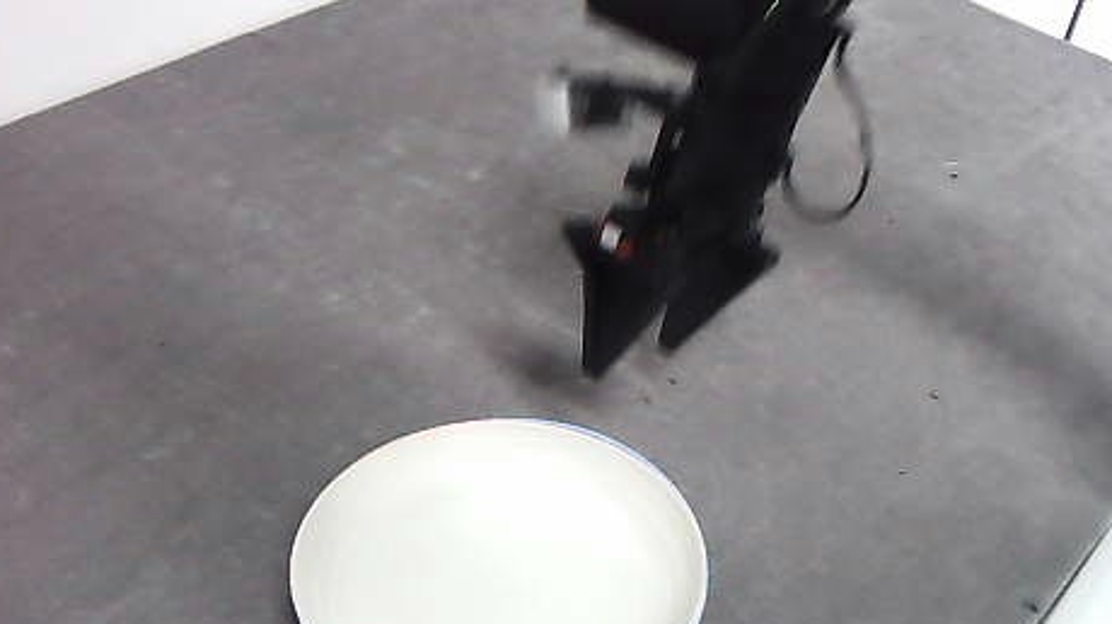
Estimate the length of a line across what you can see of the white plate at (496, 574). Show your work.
Real size ≈ 21.1 cm
Edges: (288, 581), (709, 581)
Size in the image = 709 - 288 = 421 px
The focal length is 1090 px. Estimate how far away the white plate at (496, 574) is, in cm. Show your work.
Distance = focal length * real size / size in the image = 1090 * 21.1 / 421 = 54.6 cm
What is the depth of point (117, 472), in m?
0.60
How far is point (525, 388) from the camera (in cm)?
66.9
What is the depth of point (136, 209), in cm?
75.8
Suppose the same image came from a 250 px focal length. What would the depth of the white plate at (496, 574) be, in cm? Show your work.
Distance = focal length * real size / size in the image = 250 * 21.1 / 421 = 12.5 cm
